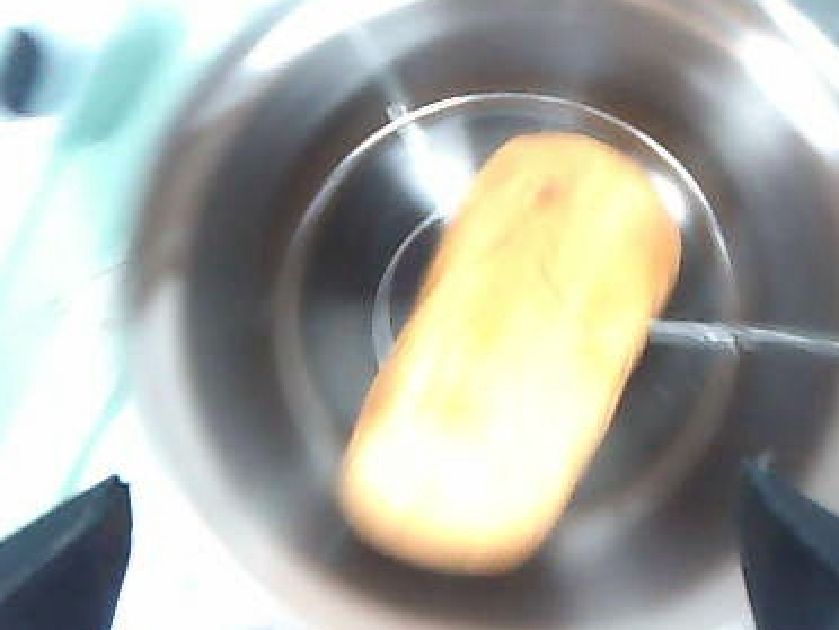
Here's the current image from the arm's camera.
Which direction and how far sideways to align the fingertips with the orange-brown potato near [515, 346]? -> Right 1.5 centimetres
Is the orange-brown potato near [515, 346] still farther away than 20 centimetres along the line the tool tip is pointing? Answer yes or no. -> No
